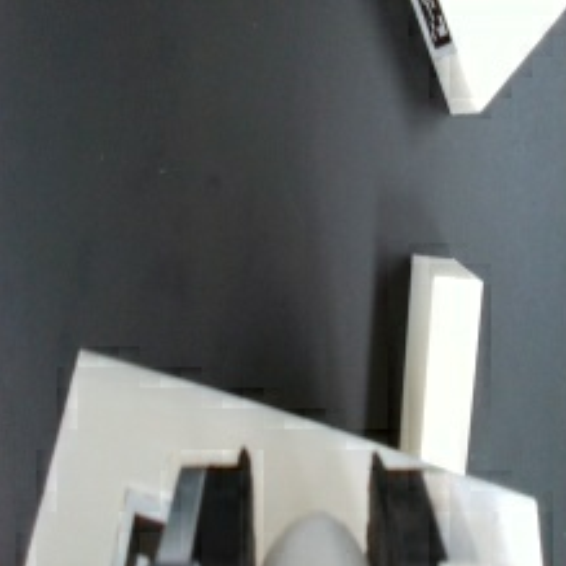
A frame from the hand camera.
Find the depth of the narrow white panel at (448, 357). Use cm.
around 17.3 centimetres
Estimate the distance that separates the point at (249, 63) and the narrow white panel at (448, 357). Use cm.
around 11.5 centimetres
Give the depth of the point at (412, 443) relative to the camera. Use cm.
around 19.0 centimetres
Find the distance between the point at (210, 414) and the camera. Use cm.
around 14.9 centimetres
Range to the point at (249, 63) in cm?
around 18.9 centimetres
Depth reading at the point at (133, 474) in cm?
around 14.5 centimetres
